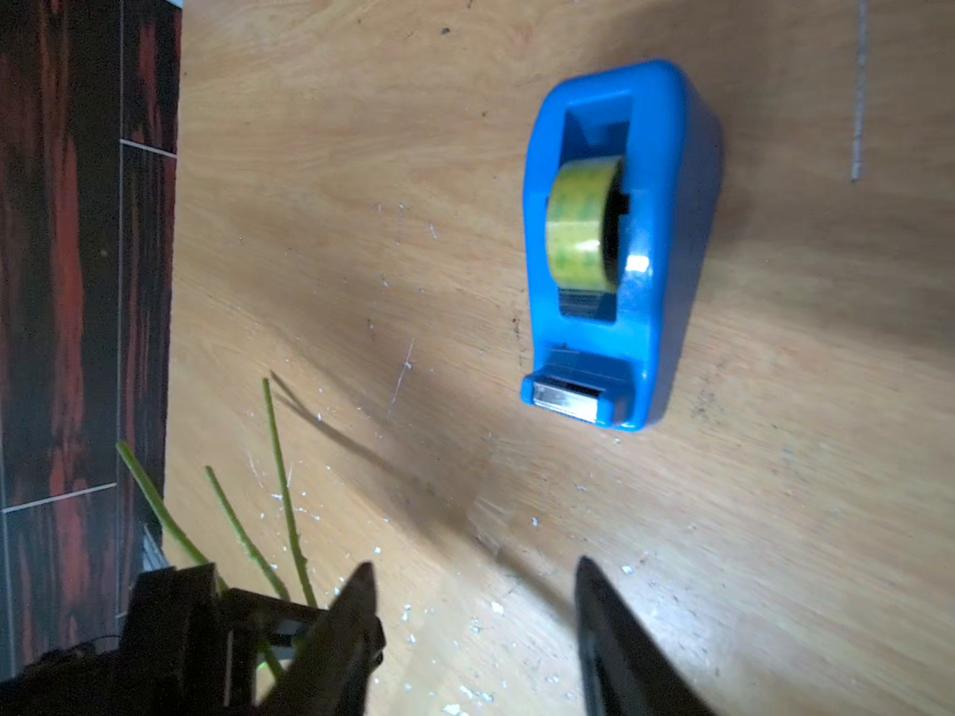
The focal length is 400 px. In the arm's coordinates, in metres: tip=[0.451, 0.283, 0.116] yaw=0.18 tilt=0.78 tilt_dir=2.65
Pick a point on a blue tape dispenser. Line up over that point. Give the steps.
Blue tape dispenser: at (608, 267)
Spot straight below the gripper: (613, 474)
Offset right in the picture ≈ 0.014 m
Offset up in the picture ≈ 0.077 m
Picture right, in the arm's axes = (cos(yaw), sin(yaw)) = (cos(0.18), sin(0.18)) = (0.984, 0.179)
Picture up, in the arm's axes = (-sin(yaw), cos(yaw)) = (-0.179, 0.984)
Move = offset right × picture right + offset up × picture up = 0.014 × (0.984, 0.179) + 0.077 × (-0.179, 0.984) = (0.000, 0.078) m
New position = tip + move = (0.451, 0.283) + (0.000, 0.078) = (0.451, 0.361) m
Distance to move = √(0.000² + 0.078²) = 0.078 m
Lined up before the move (within 0.02 m)? 0.078 ≥ 0.02, so no
